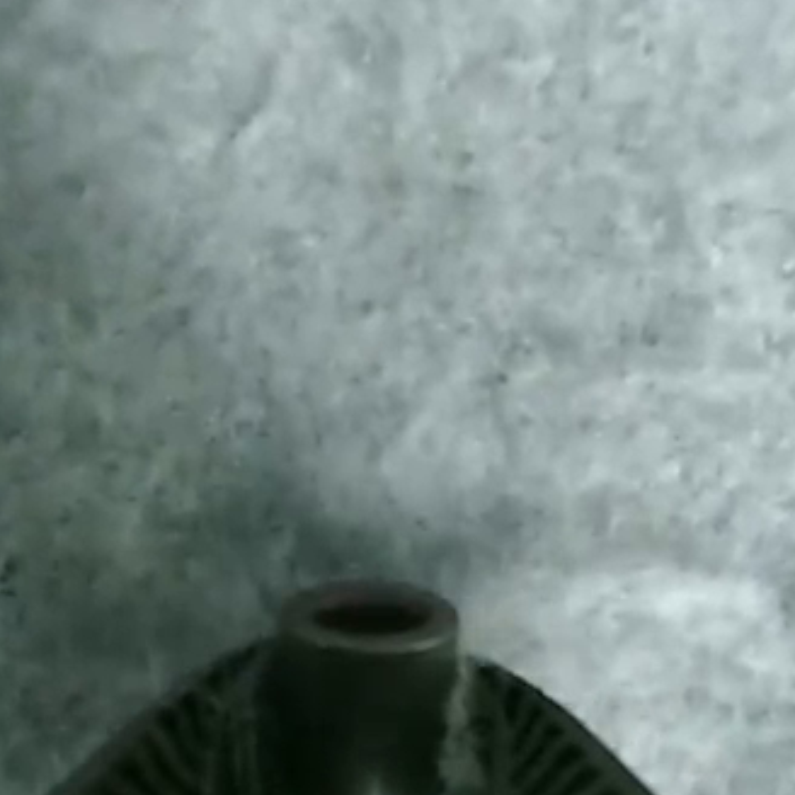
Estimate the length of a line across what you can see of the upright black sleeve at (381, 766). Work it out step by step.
Actual span ≈ 2.3 cm
Edges: (243, 783), (478, 755)
Span in pixels = √((478 - 243)² + (783 - 755)²) = 237 px
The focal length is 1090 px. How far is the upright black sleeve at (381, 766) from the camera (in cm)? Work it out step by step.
Distance from the camera = focal length × actual span / span in pixels = 1090 × 2.3 / 237 = 10.6 cm
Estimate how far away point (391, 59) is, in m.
0.132
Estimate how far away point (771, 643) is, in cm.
12.6
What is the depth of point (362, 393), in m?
0.130
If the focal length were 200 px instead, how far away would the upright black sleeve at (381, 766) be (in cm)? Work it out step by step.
Distance from the camera = focal length × actual span / span in pixels = 200 × 2.3 / 237 = 1.9 cm
